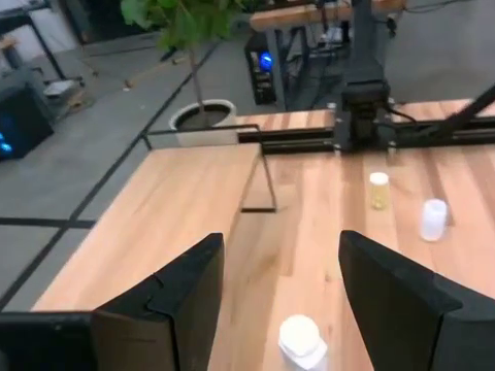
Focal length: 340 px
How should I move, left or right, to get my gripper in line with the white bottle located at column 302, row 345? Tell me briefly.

From what I can see, right.

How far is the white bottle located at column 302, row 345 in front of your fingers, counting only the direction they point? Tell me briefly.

The white bottle located at column 302, row 345: 16.5 cm.

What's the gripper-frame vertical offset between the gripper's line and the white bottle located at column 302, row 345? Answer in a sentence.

You need 20.8 cm down.

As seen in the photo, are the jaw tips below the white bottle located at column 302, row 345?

No.

